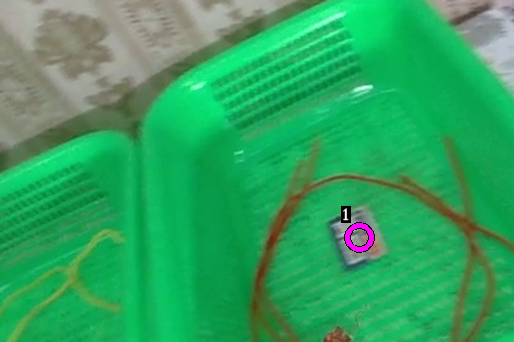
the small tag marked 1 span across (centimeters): 3.6
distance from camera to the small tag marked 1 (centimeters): 48.0
